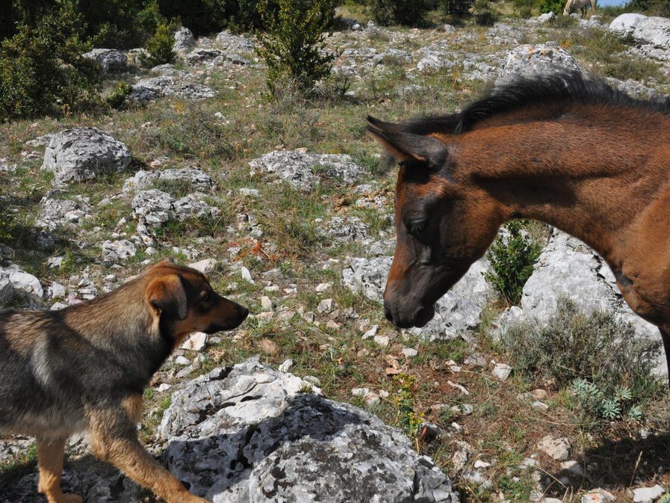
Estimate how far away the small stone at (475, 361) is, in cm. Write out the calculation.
Edge pixels: (463, 361), (488, 363)
True size: about 20.5 cm
Size in pixels = sqrt((488 - 463)^2 + (363 - 361)^2) = 25 px
Focal length: about 530 px
Distance = focal length * true size / size in pixels = 530 * 20.5 / 25 = 434.6 cm
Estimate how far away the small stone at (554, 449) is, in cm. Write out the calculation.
Edge pixels: (537, 447), (571, 447)
True size: about 22.5 cm
Size in pixels = 571 - 537 = 34 px
Distance = focal length * true size / size in pixels = 530 * 22.5 / 34 = 350.7 cm
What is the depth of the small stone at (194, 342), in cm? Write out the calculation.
Edge pixels: (181, 344), (206, 344)
True size: about 21.4 cm
Size in pixels = 206 - 181 = 25 px
Distance = focal length * true size / size in pixels = 530 * 21.4 / 25 = 453.7 cm
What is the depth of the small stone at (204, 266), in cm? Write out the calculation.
Edge pixels: (188, 266), (216, 260)
True size: about 31.0 cm
Size in pixels = sqrt((216 - 188)^2 + (266 - 260)^2) = 29 px
Distance = focal length * true size / size in pixels = 530 * 31.0 / 29 = 566.6 cm
